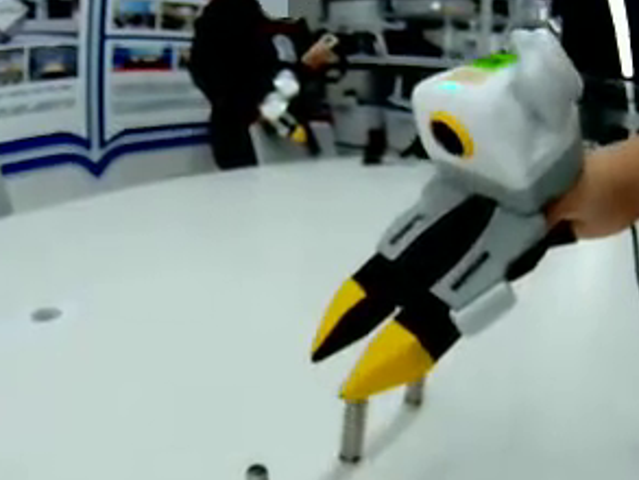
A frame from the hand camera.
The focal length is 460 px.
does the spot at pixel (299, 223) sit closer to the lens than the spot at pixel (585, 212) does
No.
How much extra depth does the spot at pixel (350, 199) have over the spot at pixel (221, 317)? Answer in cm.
I'd say 59.2 cm.
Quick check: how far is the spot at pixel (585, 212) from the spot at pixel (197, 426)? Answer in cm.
Estimated: 30.1 cm.
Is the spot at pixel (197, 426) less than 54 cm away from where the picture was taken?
Yes.
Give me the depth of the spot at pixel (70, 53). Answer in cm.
I'd say 189.8 cm.
